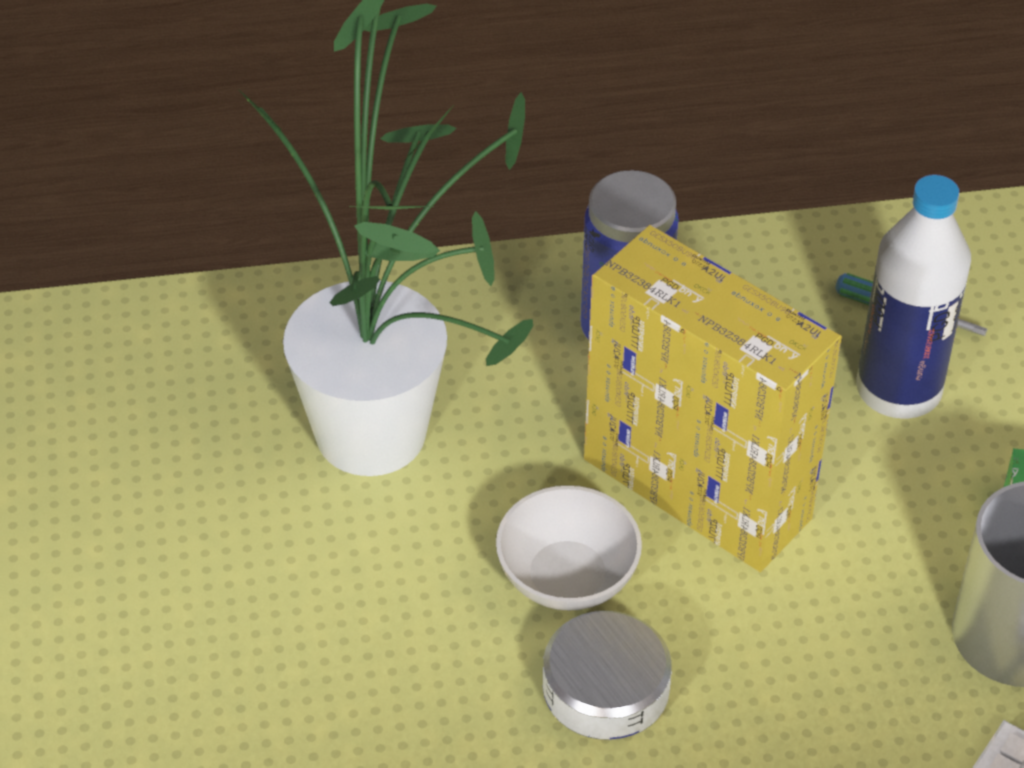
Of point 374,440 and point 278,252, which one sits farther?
point 278,252

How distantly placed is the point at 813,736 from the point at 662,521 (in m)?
0.202

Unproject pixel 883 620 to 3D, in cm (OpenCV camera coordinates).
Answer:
(25.5, 16.3, 166.9)

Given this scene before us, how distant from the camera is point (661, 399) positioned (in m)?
1.647

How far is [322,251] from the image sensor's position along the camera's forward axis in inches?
121.32

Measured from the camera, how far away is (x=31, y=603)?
5.493 feet

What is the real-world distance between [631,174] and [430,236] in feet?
4.443

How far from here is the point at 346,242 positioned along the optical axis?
10.145 ft

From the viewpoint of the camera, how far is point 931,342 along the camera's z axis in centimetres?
172.7

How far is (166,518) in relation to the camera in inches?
67.85

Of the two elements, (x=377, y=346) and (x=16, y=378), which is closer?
(x=377, y=346)

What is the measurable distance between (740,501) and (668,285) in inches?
6.40

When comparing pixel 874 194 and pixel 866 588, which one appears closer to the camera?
pixel 866 588

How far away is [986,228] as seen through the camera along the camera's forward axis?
1.918 m

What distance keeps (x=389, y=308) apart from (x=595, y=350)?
15.6cm

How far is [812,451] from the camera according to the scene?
1.650 metres

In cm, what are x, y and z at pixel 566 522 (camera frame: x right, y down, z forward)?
(3.8, 9.7, 170.7)
